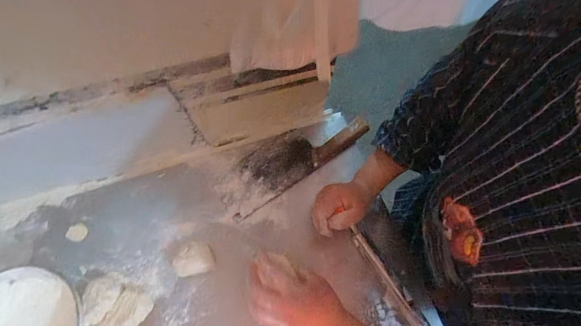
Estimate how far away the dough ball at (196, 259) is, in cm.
47.0
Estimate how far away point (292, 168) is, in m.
0.531
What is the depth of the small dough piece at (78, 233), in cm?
49.2
